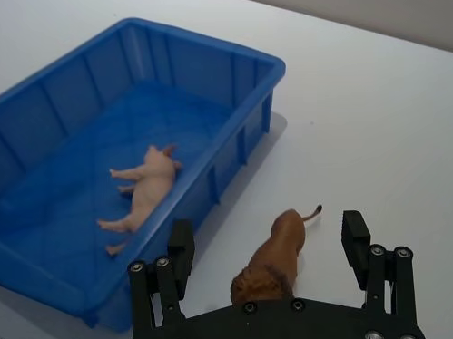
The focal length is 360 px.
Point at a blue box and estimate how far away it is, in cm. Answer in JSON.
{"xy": [268, 71], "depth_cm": 32.2}
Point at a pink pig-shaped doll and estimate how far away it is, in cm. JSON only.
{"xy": [145, 189], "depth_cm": 26.5}
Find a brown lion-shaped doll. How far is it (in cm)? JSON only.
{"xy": [276, 259], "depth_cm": 20.1}
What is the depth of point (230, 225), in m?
0.278
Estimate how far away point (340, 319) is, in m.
0.107
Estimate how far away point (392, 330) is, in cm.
10.3
